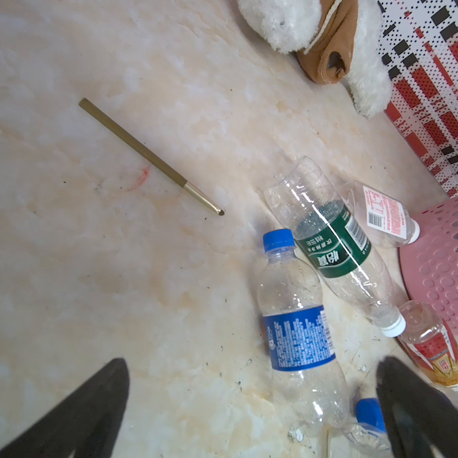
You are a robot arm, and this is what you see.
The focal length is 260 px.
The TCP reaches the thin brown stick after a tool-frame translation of 8.8 centimeters to the left, 3.8 centimeters up and 16.6 centimeters forward.
